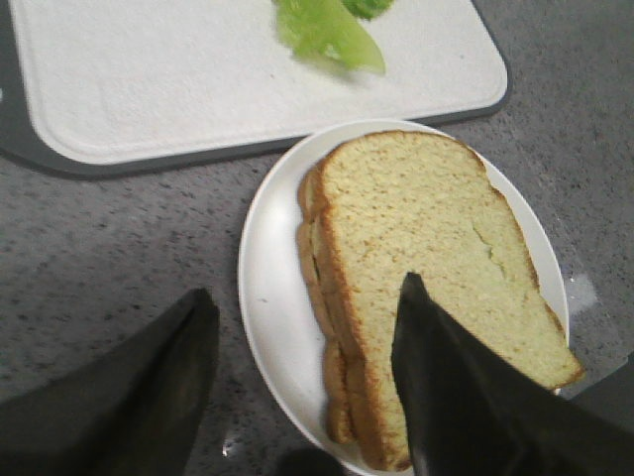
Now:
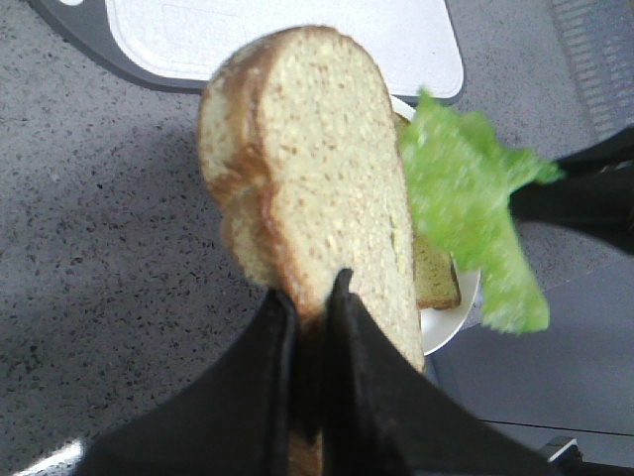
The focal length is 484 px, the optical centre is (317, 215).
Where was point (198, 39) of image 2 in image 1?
[147, 109]
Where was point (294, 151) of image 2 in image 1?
moved
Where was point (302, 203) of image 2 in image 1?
moved
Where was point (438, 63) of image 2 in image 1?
[470, 67]
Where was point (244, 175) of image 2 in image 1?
moved
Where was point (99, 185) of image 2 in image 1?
[28, 317]
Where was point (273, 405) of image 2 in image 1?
on the gripper
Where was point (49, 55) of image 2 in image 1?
out of view
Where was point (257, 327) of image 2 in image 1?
on the gripper
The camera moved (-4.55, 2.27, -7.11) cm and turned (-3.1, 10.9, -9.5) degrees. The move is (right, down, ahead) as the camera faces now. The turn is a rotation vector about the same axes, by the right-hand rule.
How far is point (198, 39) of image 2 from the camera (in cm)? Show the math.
Same point in image 1: (147, 109)
Lens distortion: small
Without the rotation = (147, 109) rotated by (3.1, -10.9, 9.5) degrees = (57, 33)
Disparity in x = 57 - 198 = -141 px
Pixels from centre = 57 - 317 = -260 px
Depth = (focal length * move right - pixels from centre * move ahead) / disparity = (484 * (-4.55) - (-260) * (-7.11)) / (-141) = (-2202.2 - 1848.6) / (-141) = -4050.8 / (-141) = 28.7 cm
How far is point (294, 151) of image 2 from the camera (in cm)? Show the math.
Same point in image 1: it moved, so can't triangulate
Depth by eye ≈ 11.5 cm
